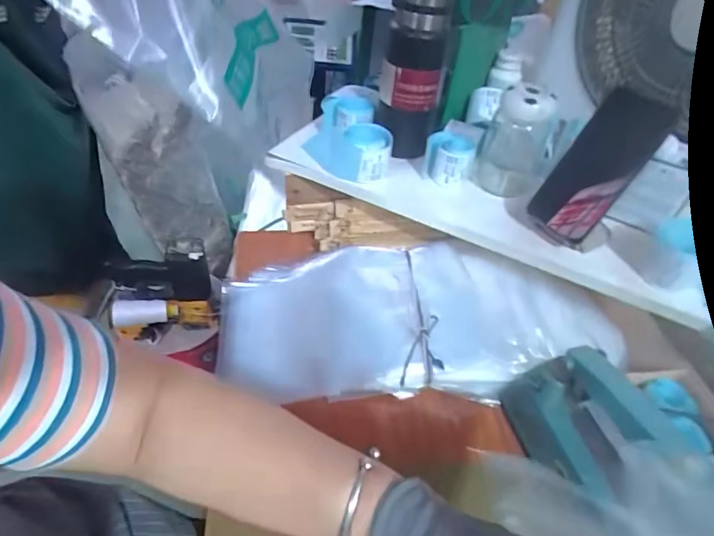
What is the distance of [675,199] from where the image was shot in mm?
531

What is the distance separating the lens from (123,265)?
89.1 cm

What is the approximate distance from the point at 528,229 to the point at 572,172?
0.079 metres

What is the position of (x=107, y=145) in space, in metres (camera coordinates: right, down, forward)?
(-0.496, -0.244, 0.885)

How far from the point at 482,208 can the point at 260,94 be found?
0.655 metres

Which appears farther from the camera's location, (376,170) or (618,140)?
(376,170)

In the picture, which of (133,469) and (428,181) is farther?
(428,181)

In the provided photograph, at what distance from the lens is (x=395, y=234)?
64.0cm

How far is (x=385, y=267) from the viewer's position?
567mm

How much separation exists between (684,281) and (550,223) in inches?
5.65

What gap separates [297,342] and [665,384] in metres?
0.398

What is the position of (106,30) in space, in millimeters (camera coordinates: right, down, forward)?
(-385, -366, 687)

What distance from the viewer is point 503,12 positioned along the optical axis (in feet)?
1.964

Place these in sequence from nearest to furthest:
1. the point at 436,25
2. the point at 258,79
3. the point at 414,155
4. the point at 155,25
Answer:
the point at 436,25 → the point at 414,155 → the point at 155,25 → the point at 258,79

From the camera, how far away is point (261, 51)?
874 mm

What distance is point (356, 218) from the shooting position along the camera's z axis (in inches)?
25.62

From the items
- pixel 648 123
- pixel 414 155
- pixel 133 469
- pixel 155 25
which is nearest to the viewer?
pixel 133 469

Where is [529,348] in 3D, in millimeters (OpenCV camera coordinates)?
(196, 91, 506)

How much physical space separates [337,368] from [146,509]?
23.5cm

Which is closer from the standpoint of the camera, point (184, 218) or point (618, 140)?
point (618, 140)

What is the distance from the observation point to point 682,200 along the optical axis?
20.67 inches

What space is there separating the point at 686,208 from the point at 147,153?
3.024 ft

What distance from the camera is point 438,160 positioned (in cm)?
57.9
